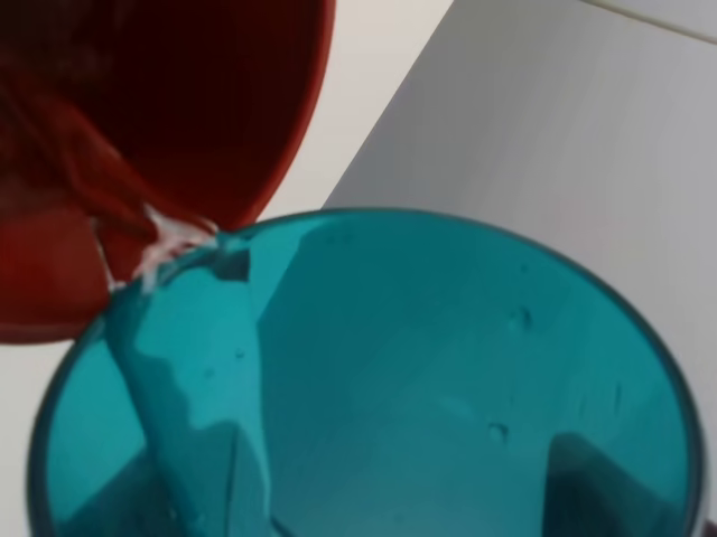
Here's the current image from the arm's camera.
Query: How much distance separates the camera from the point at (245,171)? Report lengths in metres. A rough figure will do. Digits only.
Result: 0.13
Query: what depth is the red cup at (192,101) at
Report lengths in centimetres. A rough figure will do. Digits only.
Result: 14
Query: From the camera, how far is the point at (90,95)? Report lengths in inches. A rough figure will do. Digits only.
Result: 6
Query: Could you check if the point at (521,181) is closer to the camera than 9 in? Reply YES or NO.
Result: NO
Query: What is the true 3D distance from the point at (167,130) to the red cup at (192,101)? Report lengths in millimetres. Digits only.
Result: 8
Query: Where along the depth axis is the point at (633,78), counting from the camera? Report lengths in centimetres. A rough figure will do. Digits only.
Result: 41
